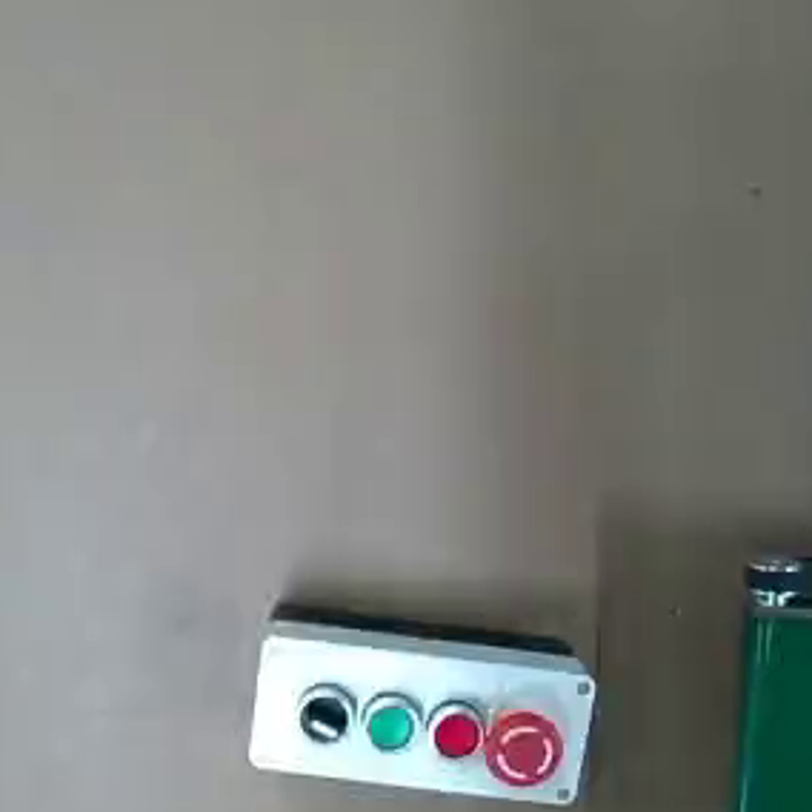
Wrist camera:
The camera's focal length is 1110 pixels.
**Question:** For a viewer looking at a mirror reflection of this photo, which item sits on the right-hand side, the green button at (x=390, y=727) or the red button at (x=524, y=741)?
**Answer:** the green button

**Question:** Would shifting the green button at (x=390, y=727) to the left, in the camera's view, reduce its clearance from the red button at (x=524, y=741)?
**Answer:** no

